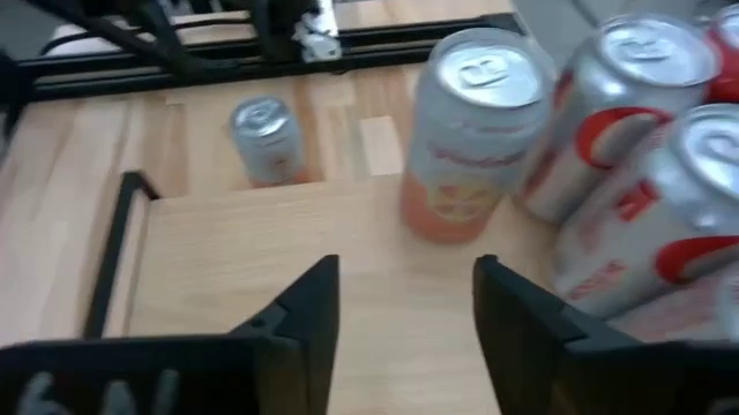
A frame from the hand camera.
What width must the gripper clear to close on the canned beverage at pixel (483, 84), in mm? 53 millimeters
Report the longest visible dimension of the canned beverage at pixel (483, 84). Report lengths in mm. 126 millimeters
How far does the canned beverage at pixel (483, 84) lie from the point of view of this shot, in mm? 164 millimeters
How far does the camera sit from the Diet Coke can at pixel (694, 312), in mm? 138 millimeters
